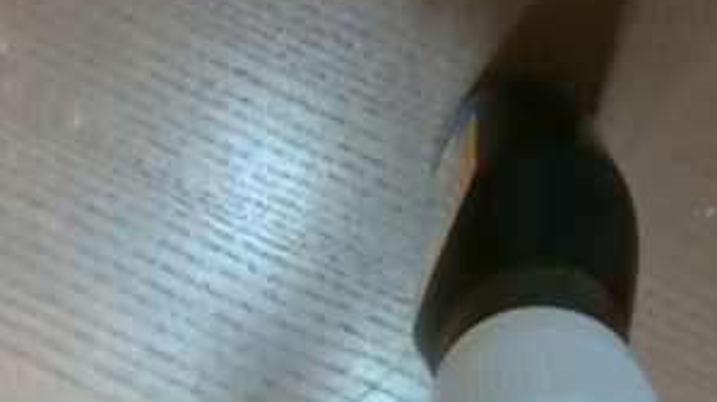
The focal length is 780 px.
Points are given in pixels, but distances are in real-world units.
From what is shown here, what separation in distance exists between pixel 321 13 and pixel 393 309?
7.9 cm

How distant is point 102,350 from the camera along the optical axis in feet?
0.73

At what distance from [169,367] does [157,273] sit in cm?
2.9

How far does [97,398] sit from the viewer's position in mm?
231

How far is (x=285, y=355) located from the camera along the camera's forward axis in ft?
0.71

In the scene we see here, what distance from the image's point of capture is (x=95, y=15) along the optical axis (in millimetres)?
188

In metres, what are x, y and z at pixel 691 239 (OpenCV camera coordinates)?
(0.084, 0.010, 0.191)

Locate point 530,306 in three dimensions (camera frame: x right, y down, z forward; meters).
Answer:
(0.022, 0.014, 0.100)

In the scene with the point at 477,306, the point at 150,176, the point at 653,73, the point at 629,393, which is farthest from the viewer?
the point at 150,176

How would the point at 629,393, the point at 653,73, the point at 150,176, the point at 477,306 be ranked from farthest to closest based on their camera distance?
the point at 150,176, the point at 653,73, the point at 477,306, the point at 629,393

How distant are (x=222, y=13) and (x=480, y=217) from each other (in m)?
0.09

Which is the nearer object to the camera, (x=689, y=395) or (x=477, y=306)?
(x=477, y=306)

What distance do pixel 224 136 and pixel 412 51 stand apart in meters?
0.05

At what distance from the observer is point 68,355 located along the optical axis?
0.741 ft

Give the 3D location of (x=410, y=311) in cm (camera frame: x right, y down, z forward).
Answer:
(1.4, 2.9, 20.8)

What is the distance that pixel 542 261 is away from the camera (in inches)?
4.34

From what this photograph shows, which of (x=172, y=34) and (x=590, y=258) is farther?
(x=172, y=34)

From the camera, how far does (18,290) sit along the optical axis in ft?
0.72

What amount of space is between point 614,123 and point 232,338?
0.12 m

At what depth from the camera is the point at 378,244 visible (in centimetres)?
20.1

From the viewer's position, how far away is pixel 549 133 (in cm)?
13.9

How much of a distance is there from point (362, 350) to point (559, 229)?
0.11 meters

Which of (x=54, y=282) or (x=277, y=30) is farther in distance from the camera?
(x=54, y=282)
